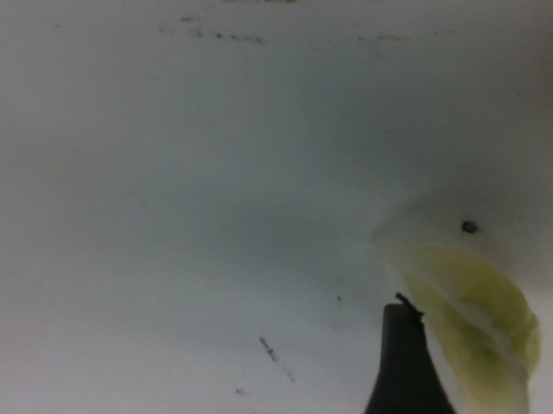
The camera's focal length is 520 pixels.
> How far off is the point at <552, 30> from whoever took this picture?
13.0 cm
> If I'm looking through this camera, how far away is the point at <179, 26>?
13.1 cm
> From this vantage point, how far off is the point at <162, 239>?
13.3 cm
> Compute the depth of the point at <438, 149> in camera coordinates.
13.1 cm
